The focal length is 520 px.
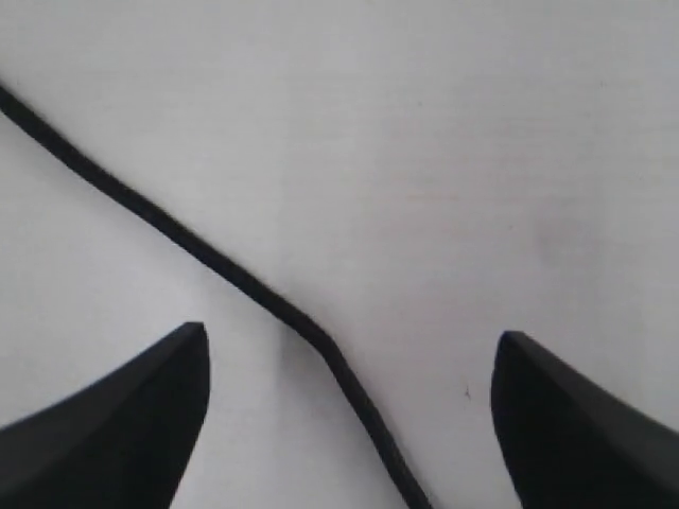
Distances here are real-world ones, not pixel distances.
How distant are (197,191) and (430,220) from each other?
8.0 centimetres

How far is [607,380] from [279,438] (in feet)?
0.367

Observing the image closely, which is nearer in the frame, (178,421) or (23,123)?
(178,421)

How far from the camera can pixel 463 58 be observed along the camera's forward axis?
0.597 ft

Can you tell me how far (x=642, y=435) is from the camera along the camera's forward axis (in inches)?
2.99

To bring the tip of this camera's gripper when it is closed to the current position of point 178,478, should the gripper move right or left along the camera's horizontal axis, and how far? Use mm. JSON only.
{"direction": "left", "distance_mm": 33}

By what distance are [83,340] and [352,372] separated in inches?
3.56

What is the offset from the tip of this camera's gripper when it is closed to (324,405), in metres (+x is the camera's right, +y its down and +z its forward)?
(-0.007, 0.024, 0.055)

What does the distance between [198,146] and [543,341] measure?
13.5 centimetres

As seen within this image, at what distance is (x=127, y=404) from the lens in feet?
0.264

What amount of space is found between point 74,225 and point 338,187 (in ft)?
0.295

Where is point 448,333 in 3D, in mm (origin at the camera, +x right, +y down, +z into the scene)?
(37, 34, 178)

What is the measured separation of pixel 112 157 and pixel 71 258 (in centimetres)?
3.7

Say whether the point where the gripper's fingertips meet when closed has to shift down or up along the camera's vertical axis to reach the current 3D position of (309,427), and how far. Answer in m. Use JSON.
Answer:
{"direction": "down", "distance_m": 0.031}

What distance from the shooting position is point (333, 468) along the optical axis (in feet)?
0.572

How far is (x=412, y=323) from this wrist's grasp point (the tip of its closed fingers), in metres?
0.062

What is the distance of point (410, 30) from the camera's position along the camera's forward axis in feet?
0.597

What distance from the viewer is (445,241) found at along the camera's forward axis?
179mm

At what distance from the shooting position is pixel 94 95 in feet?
0.588

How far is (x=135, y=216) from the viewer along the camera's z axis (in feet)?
0.583

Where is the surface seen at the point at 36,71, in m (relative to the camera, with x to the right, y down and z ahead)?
(-0.103, -0.055, 0.179)

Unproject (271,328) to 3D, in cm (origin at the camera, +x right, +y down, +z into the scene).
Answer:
(-2.3, 3.2, 17.7)

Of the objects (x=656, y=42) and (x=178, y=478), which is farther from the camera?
(x=656, y=42)

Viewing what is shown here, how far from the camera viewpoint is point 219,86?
180mm

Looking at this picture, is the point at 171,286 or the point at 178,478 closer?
the point at 178,478
